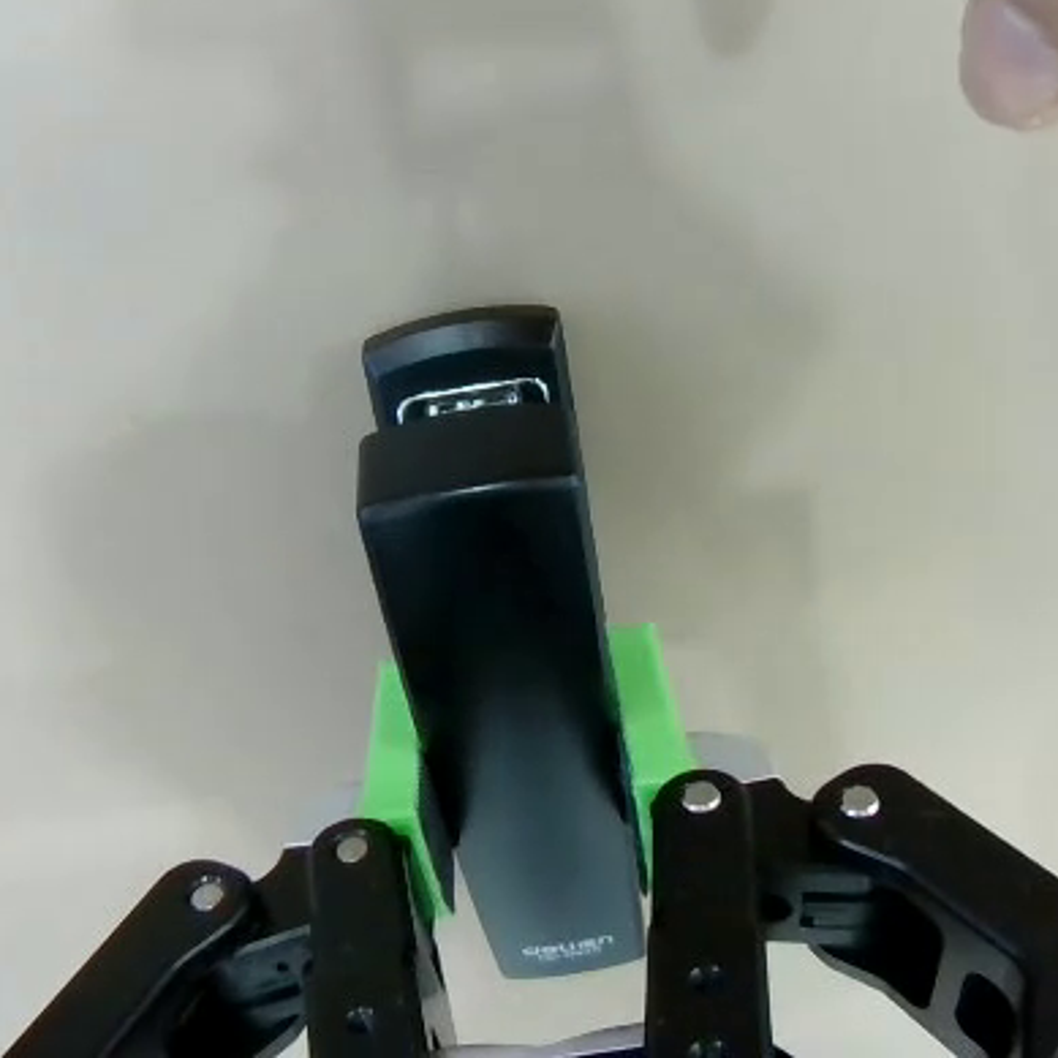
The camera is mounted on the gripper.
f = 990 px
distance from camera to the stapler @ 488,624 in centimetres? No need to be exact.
12 cm
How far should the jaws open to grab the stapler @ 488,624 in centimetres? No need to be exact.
3 cm
